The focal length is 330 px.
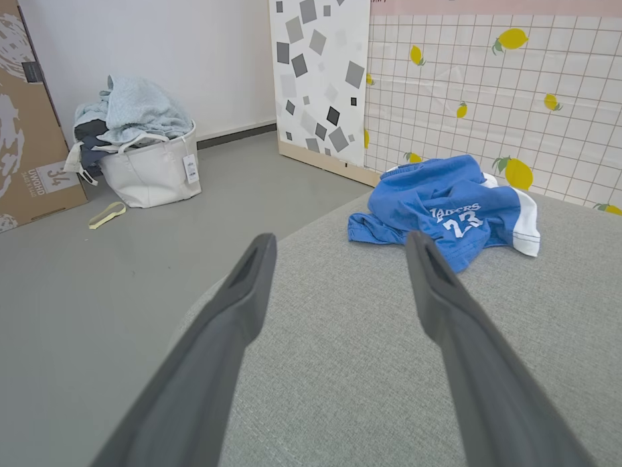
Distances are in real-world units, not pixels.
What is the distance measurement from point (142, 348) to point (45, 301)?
0.343m

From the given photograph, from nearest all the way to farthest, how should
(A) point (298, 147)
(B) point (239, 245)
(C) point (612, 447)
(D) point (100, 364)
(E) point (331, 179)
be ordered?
(C) point (612, 447) < (D) point (100, 364) < (B) point (239, 245) < (E) point (331, 179) < (A) point (298, 147)

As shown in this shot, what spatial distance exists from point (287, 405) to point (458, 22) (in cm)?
103.3

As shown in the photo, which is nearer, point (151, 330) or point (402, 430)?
point (402, 430)

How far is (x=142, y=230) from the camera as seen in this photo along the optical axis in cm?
112.9

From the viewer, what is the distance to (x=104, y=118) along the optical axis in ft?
3.559

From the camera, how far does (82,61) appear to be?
4.107 ft

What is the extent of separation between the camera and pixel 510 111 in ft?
2.813

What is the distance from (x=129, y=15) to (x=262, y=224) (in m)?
1.054

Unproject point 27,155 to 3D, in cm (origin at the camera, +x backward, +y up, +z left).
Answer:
(-104.3, 25.0, 91.3)

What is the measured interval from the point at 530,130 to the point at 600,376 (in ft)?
2.738

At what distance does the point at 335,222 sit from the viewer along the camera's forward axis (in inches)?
17.01

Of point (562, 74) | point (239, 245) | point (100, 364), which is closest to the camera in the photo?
point (100, 364)

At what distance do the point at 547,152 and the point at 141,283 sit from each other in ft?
3.790

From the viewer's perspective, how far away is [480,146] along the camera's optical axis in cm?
95.2

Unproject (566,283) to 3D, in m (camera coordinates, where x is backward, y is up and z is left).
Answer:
(-0.293, -0.048, -0.241)

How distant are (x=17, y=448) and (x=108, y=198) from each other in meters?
1.015

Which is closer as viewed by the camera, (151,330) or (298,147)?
(151,330)

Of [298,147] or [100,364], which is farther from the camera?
[298,147]

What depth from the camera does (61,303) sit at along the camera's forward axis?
832 millimetres

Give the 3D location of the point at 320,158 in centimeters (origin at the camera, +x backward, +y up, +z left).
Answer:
(-146.8, 34.5, -4.0)

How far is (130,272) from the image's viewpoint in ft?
3.065

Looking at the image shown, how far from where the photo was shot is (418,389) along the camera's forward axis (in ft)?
0.760
